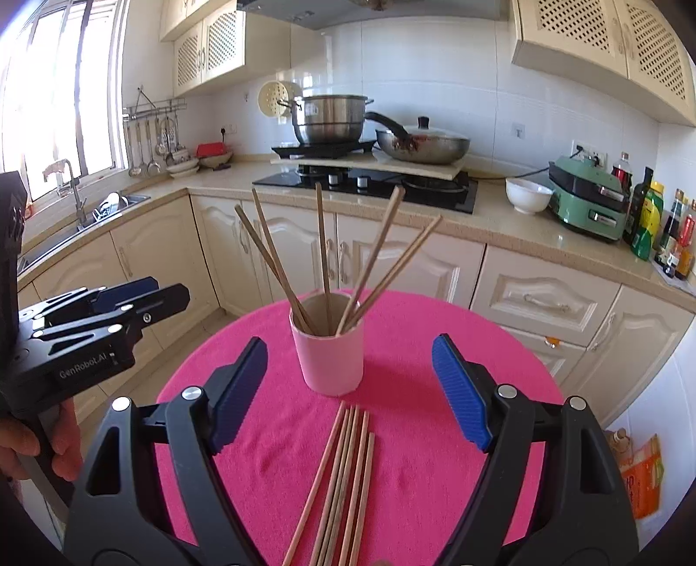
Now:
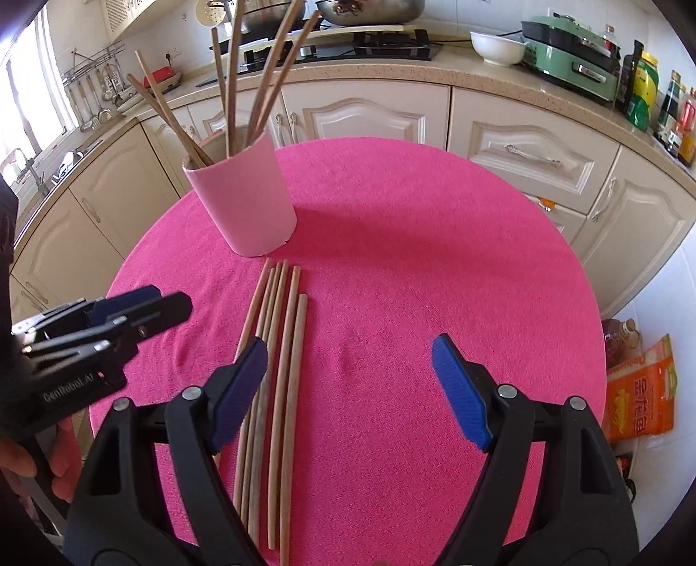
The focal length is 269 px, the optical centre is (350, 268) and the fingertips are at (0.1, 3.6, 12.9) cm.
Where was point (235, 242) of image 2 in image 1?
[313, 380]
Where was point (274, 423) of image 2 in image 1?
[349, 517]
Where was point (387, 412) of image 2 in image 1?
[428, 513]
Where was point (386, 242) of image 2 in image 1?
[432, 398]
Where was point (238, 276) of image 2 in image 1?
[316, 410]
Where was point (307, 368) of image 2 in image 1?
[374, 484]
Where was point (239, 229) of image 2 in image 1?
[318, 369]
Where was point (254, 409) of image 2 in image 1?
[334, 507]
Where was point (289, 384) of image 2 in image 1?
[362, 493]
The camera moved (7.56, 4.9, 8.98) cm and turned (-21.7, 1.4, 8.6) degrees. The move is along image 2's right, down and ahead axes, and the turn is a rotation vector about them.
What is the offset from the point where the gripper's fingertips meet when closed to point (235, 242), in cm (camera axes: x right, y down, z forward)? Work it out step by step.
Same point in image 1: (313, 380)
Lens distortion: too large to triangulate
Depth by eye ~ 24.1 cm
Right of the camera ~ -11.0 cm
Down from the camera ~ -2.5 cm
Offset = (right, down, depth) - fingertips = (-11.0, -2.5, 24.1) - (0.1, 3.6, 12.9) = (-11.1, -6.1, 11.2) cm
If I closed now, would that point be between the fingertips? no
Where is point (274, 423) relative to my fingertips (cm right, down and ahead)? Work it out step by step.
Same point in image 1: (349, 517)
Lens distortion: too large to triangulate
Depth by eye ~ 15.6 cm
Right of the camera ~ -5.1 cm
Down from the camera ~ 10.6 cm
Offset = (right, down, depth) - fingertips = (-5.1, 10.6, 15.6) - (0.1, 3.6, 12.9) = (-5.2, 7.0, 2.7) cm
If I closed now, would that point be between the fingertips? no
